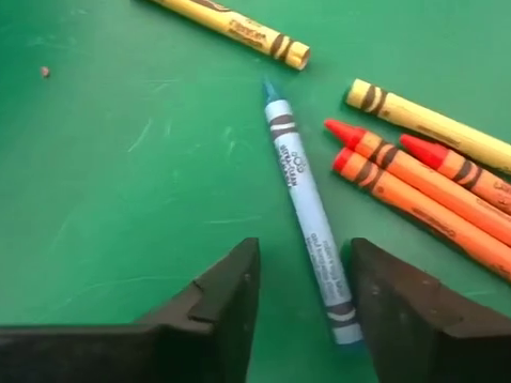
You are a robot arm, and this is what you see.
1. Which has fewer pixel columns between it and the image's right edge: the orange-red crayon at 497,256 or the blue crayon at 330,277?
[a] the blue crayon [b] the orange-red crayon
[b] the orange-red crayon
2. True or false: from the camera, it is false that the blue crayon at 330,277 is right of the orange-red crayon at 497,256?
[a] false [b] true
[b] true
